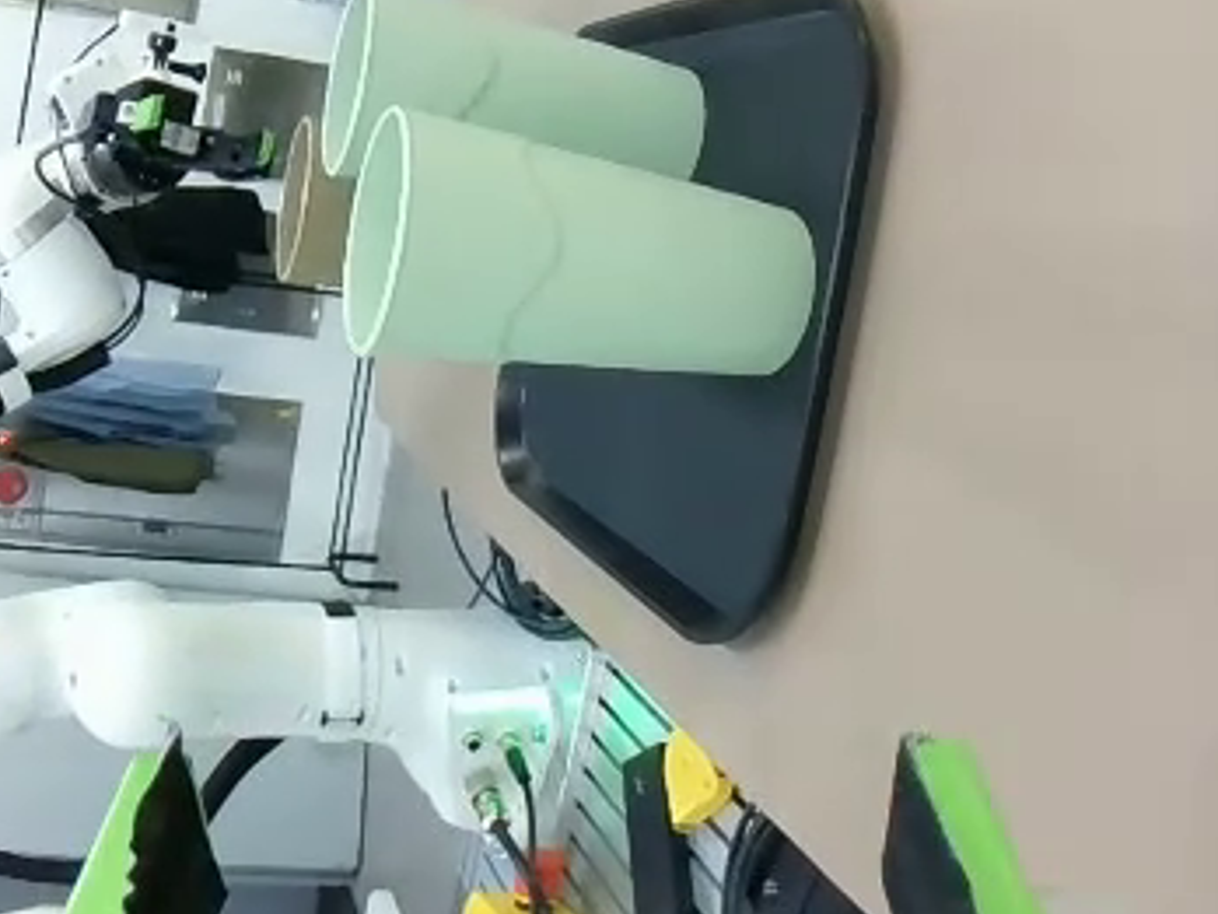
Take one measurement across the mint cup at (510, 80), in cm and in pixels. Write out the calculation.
True size ≈ 16.6 cm
Endpoints: (330, 80), (698, 80)
Apparent size = 698 − 330 = 368 px
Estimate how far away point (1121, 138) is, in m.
0.31
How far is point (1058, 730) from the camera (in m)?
0.32
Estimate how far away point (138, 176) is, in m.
1.01
